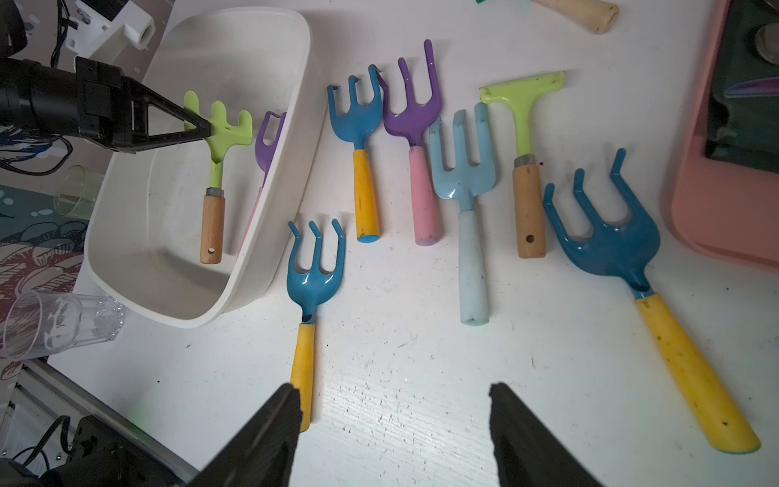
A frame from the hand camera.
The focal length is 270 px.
### How far are you from the yellow handle at (301, 379)? Measure from the fingertips. In cm, please.
23.3 cm

